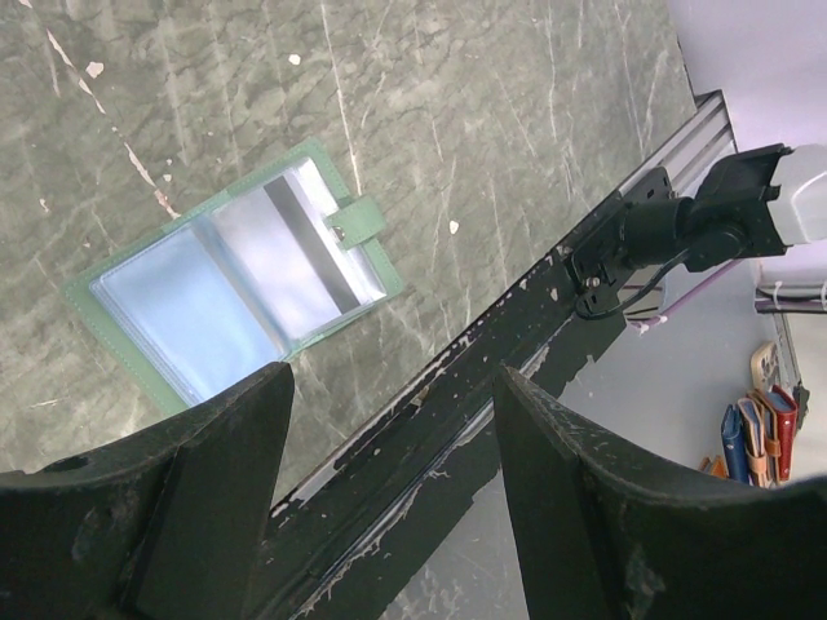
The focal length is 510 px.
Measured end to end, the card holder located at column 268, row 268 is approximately 0.158 metres.
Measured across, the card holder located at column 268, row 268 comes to 0.098 metres.
